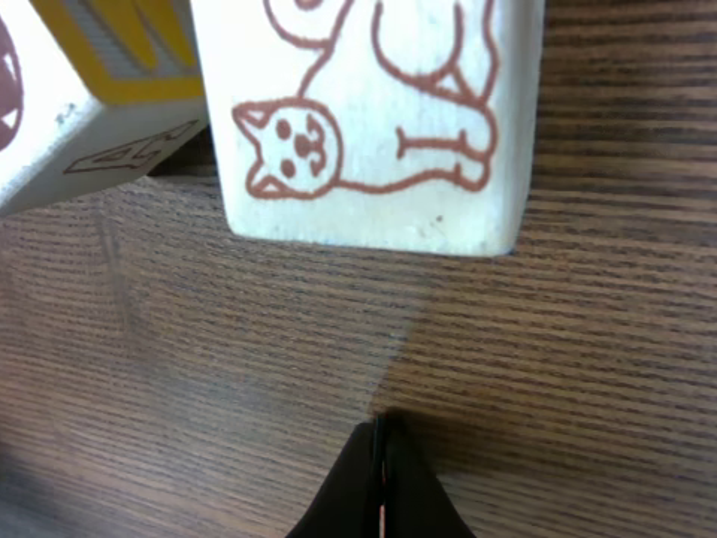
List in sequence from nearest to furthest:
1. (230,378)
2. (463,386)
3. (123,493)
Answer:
(463,386) → (230,378) → (123,493)

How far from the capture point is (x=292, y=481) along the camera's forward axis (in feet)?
0.372

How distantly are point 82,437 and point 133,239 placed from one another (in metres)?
0.070

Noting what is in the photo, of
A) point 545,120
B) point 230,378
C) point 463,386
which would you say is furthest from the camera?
point 230,378

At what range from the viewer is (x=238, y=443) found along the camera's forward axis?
115mm

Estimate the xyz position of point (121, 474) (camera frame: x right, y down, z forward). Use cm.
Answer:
(-6.6, 5.7, 13.7)

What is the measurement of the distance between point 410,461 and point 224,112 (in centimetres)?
5.6

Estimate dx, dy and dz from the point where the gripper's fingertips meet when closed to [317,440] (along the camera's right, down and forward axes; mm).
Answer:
(-14, 2, 10)

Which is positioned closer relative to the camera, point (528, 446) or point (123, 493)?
point (528, 446)

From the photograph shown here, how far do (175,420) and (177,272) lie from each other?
1.62 inches

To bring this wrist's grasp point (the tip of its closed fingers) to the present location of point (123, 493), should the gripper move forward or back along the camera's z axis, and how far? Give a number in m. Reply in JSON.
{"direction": "forward", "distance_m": 0.046}

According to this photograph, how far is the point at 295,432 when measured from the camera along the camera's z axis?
0.350 feet

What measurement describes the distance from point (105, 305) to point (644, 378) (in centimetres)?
11.0

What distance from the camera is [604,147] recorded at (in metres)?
0.064

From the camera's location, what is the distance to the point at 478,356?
3.29 inches

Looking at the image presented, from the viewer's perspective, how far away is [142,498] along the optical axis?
13.9 cm

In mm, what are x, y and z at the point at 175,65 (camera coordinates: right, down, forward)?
(-24, -27, 66)

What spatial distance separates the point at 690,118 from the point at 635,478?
60mm

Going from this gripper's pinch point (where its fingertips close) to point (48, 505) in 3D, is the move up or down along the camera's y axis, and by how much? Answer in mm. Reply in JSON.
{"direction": "down", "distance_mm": 41}

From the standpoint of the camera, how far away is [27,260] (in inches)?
4.58

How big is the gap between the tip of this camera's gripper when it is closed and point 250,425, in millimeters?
33

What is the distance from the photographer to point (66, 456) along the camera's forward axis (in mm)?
144

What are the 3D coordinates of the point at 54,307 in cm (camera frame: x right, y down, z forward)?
(-7.3, 0.9, 11.9)

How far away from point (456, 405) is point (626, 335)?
32 mm

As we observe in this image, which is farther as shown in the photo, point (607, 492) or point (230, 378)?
point (230, 378)

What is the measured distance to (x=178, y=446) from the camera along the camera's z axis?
123 mm

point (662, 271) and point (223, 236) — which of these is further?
point (223, 236)
